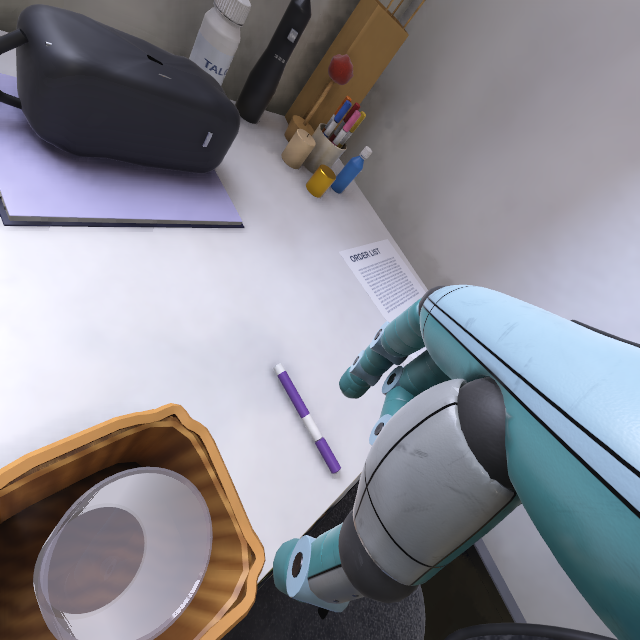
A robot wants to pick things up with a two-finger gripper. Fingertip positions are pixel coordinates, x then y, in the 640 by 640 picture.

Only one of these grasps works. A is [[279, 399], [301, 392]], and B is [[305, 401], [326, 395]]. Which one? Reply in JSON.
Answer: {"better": "A", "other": "misses"}

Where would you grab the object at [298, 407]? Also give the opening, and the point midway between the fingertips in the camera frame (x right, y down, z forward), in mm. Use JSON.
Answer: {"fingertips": [[293, 423], [312, 411]], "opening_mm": 33, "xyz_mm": [-20, 115, 402]}

